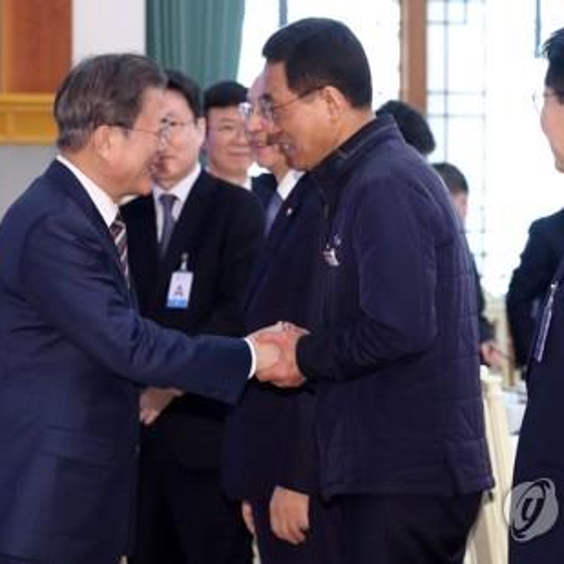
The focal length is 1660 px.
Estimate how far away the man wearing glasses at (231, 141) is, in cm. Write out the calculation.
Edge pixels: (223, 80), (231, 183)
Physical size ≈ 35.5 cm
Size in pixels = sqrt((231 - 223)^2 + (183 - 80)^2) = 103 px
Depth = focal length * physical size / size in pixels = 1660 * 35.5 / 103 = 572.1 cm
